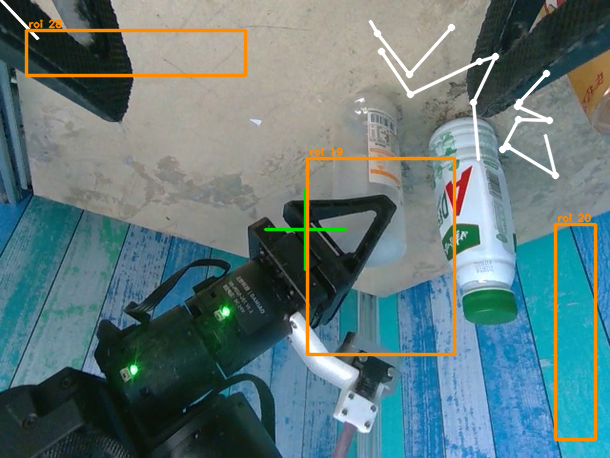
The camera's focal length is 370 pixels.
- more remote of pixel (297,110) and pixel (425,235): pixel (425,235)
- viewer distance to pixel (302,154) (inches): 17.7
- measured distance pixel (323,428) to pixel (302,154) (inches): 22.6
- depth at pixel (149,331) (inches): 8.4
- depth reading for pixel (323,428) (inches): 29.2
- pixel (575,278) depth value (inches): 20.9
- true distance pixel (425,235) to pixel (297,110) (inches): 12.6
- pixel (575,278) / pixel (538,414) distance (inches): 8.0
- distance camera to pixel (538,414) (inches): 20.6
